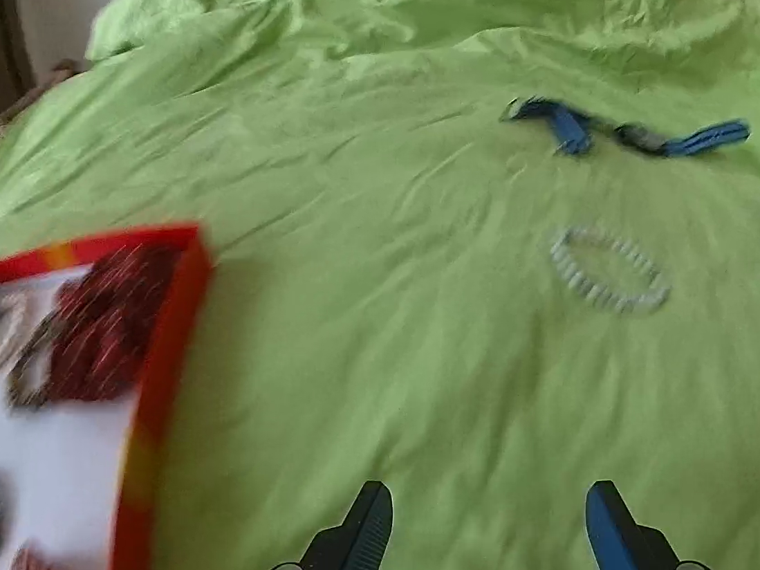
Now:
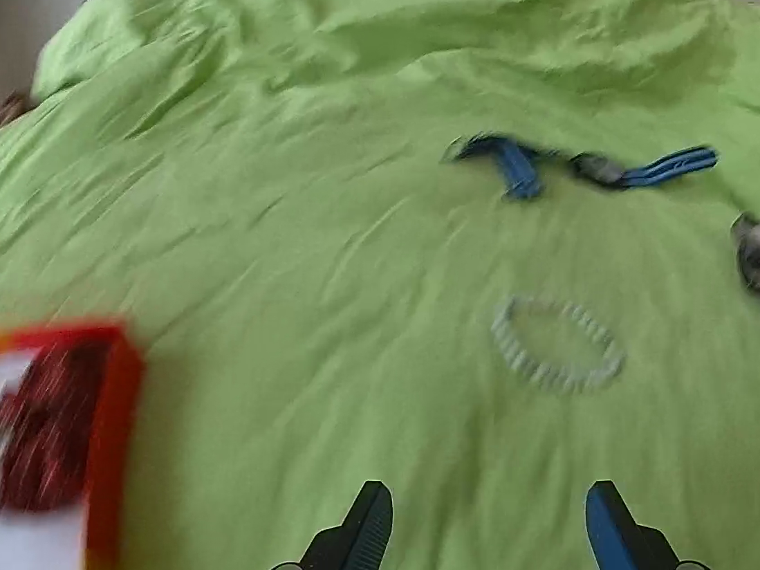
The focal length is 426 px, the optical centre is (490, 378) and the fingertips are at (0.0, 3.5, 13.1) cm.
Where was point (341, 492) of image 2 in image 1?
[408, 378]
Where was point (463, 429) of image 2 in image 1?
[526, 328]
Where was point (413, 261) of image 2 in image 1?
[477, 193]
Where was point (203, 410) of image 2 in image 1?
[275, 304]
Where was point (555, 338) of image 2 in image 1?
[607, 266]
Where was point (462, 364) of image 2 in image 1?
[524, 275]
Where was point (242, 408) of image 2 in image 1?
[314, 302]
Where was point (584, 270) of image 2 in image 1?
[631, 215]
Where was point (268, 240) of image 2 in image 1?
[341, 171]
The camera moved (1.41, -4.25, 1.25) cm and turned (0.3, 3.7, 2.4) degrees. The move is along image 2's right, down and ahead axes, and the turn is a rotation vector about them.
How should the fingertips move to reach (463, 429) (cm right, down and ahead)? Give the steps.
Match in image 1: (526, 328)
Lens distortion: small
With the camera's turn undone = (526, 328) rotated by (-0.3, -3.7, -2.4) degrees = (496, 330)
Disparity in y = 330 - 429 = -99 px
Pixels from centre = 330 - 378 = -48 px
Depth = (focal length * move down - pixels from centre * move ahead) / disparity = (426 * (-4.25) - (-48) * 1.25) / (-99) = (-1810.5 - (-60)) / (-99) = -1750.5 / (-99) = 17.7 cm
Right of the camera = (x - centre x) * depth / focal length = (463 - 490) * 17.7 / 426 = -1.1 cm
Down from the camera = (y - centre y) * depth / focal length = (429 - 378) * 17.7 / 426 = 2.1 cm
From the fingertips = (right, down, depth) - fingertips = (-1.1, 2.1, 17.7) - (0.0, 3.5, 13.1) = (-1.1, -1.4, 4.6) cm
If I closed now, would that point be between the fingertips? no
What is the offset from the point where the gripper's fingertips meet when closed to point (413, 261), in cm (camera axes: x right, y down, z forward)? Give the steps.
Match in image 1: (477, 193)
Lens distortion: too large to triangulate
Depth ≈ 21.5 cm
Right of the camera ≈ -4.1 cm
Down from the camera ≈ -6.2 cm
From the fingertips = (right, down, depth) - fingertips = (-4.1, -6.2, 21.5) - (0.0, 3.5, 13.1) = (-4.1, -9.7, 8.4) cm
If I closed now, would that point be between the fingertips? no
